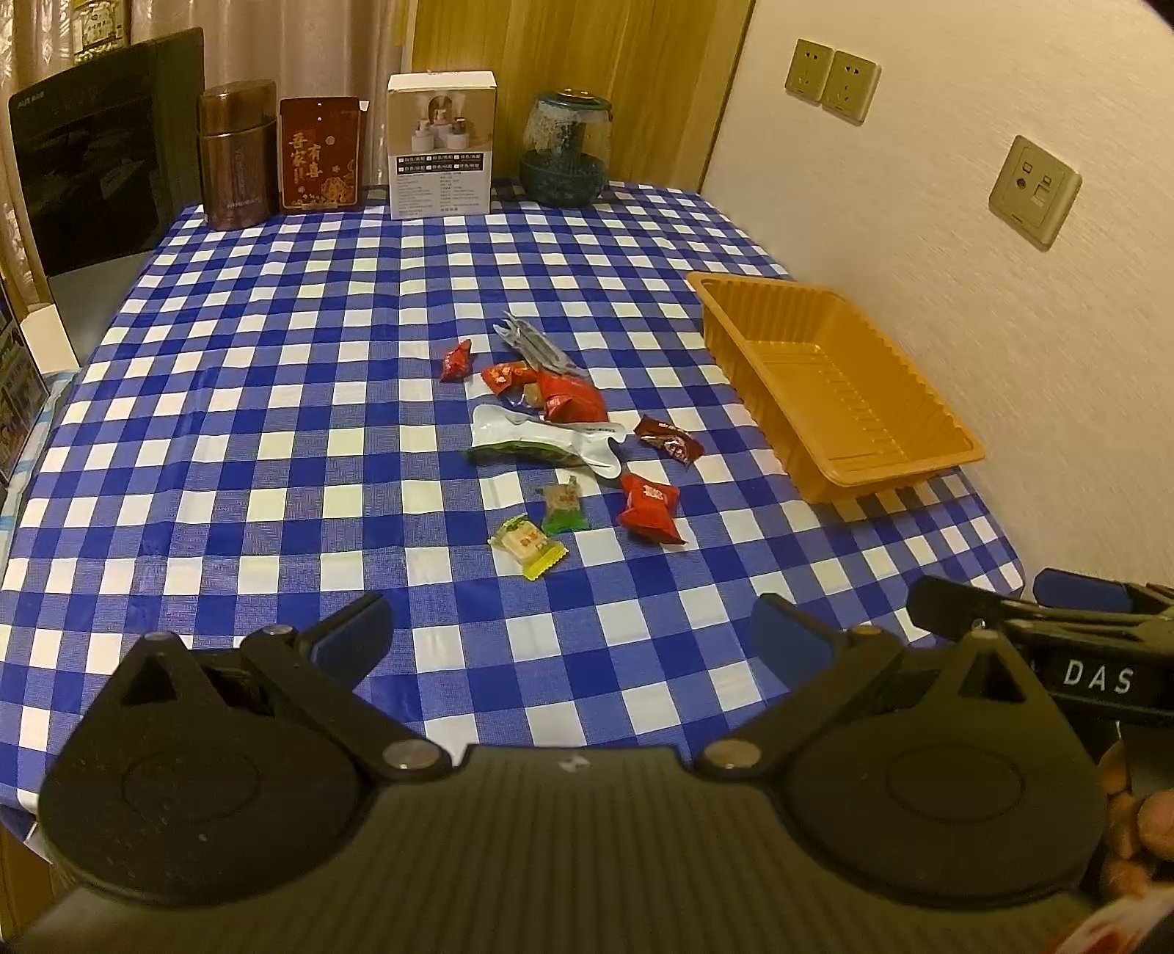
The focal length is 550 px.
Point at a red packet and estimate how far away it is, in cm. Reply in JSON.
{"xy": [648, 507], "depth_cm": 34.7}
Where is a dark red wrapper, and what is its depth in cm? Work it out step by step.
Position in the image: (666, 439)
Edges: (639, 423), (700, 456)
Span in the image = √((700 - 639)² + (456 - 423)²) = 69 px
Actual span ≈ 5.5 cm
Distance = focal length · actual span / span in the image = 550 · 5.5 / 69 = 43.8 cm
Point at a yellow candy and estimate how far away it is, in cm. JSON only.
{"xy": [527, 545], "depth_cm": 34.2}
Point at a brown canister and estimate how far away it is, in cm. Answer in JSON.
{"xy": [233, 155], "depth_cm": 51.8}
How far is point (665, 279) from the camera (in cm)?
62.8
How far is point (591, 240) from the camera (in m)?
0.673
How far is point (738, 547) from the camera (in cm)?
37.4
